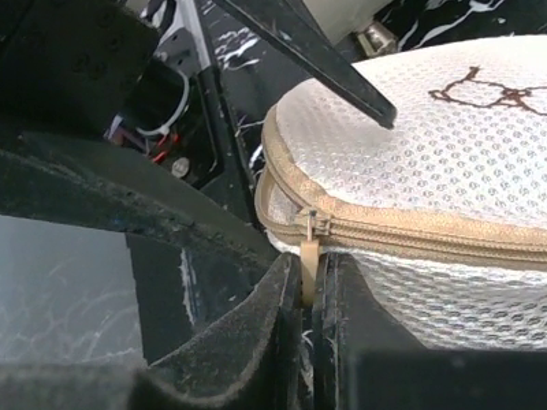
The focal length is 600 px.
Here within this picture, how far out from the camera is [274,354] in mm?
87

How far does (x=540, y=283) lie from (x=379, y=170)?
4.9cm

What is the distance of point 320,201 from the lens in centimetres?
14.4

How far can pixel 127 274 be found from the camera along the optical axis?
504 mm

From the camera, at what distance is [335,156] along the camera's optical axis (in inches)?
6.30

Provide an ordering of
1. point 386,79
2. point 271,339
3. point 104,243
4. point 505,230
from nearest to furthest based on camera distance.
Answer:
1. point 271,339
2. point 505,230
3. point 386,79
4. point 104,243

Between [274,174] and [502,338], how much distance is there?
0.074m

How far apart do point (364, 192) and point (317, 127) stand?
36mm

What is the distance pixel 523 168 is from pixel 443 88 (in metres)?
0.049

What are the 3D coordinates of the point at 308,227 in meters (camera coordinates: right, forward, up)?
(0.009, 0.141, -0.005)

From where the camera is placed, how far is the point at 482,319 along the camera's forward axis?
0.145 meters

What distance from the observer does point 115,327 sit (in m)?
0.485

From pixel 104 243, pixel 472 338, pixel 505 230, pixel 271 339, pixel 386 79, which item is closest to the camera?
pixel 271 339

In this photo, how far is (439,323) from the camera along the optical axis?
0.491 feet

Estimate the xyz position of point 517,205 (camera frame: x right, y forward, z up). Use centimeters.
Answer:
(5.9, 13.6, 0.0)

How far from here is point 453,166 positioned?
0.151 metres

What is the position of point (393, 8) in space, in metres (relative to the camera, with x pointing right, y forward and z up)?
(0.090, 0.432, 0.146)

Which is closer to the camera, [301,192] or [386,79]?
[301,192]

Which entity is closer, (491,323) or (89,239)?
(491,323)

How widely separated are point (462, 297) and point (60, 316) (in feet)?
1.517

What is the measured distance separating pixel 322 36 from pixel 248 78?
1.218ft

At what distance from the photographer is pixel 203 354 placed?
3.26 inches

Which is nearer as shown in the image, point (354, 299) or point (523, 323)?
point (354, 299)
